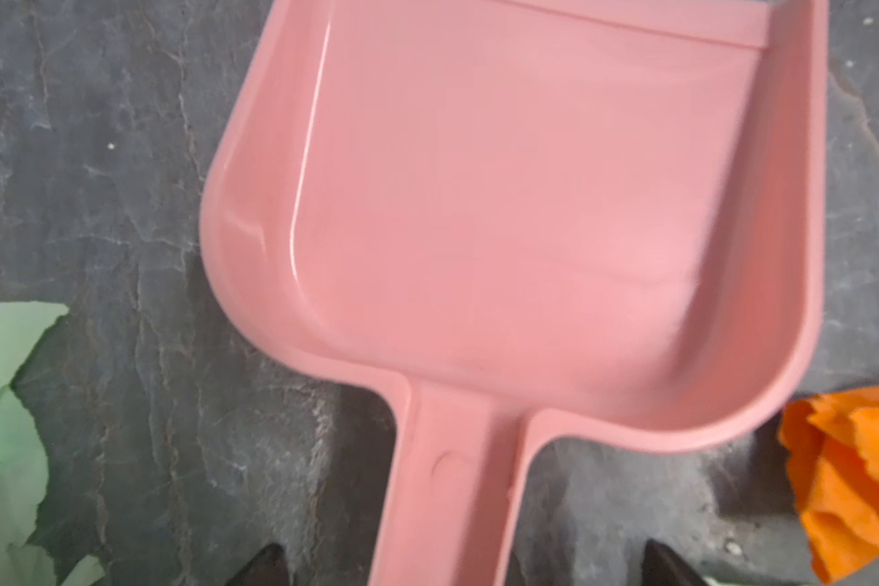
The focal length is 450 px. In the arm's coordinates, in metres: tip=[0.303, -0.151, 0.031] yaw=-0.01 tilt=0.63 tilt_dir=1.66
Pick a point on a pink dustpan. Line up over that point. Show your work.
Pink dustpan: at (516, 194)
Going straight down, the gripper lands at: (464, 567)
Offset right in the picture ≈ 0.013 m
Offset up in the picture ≈ 0.085 m
Picture right, in the arm's axes = (cos(yaw), sin(yaw)) = (cos(-0.01), sin(-0.01)) = (1.000, -0.010)
Picture up, in the arm's axes = (-sin(yaw), cos(yaw)) = (0.010, 1.000)
Move = offset right · picture right + offset up · picture up = 0.013 · (1.000, -0.010) + 0.085 · (0.010, 1.000) = (0.014, 0.085) m
New position = tip + move = (0.303, -0.151) + (0.014, 0.085) = (0.317, -0.066) m
Distance to move = √(0.014² + 0.085²) = 0.086 m
Already lined up (within 0.02 m)? 0.086 ≥ 0.02, so no
